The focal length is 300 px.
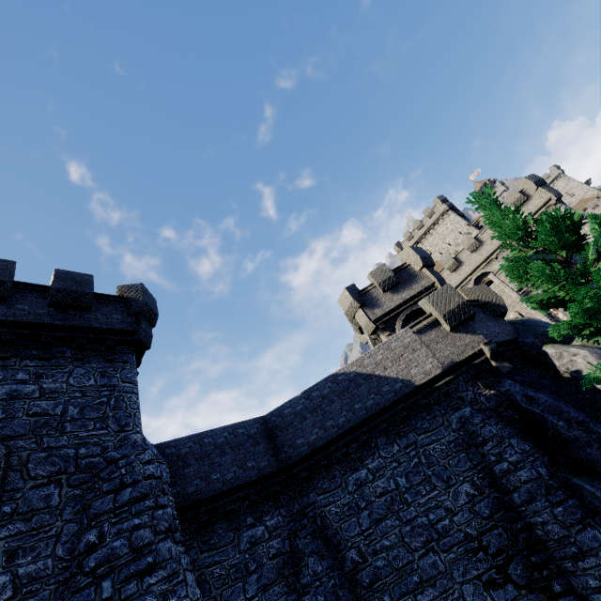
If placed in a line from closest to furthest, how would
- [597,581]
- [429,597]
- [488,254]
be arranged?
[597,581] < [429,597] < [488,254]

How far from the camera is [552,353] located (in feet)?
39.7

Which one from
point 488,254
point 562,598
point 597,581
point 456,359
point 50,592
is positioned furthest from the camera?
point 488,254

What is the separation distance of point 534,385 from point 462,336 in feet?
10.0

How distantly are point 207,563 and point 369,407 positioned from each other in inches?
324

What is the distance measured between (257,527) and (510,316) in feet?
90.3

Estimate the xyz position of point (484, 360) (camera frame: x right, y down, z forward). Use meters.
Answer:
(7.72, 2.51, 12.64)

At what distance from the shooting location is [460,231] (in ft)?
159

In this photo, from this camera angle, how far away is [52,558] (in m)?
7.28

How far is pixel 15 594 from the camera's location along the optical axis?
6.61m

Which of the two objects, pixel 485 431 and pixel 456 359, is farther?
pixel 456 359

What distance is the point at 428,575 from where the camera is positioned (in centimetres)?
1034

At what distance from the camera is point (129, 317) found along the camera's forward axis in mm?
13164

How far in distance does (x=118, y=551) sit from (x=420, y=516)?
389 inches

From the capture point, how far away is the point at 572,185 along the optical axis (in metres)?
76.8

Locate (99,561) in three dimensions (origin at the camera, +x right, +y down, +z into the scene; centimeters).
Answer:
(-496, 641, 739)

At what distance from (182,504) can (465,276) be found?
114 ft

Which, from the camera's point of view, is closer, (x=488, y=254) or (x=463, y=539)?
(x=463, y=539)

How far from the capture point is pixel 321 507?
12.5 metres

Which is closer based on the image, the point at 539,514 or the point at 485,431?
the point at 539,514

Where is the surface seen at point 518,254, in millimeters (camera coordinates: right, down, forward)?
(7169, -1495, 9867)

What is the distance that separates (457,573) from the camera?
33.2 ft

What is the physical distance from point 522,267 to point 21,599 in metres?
15.5
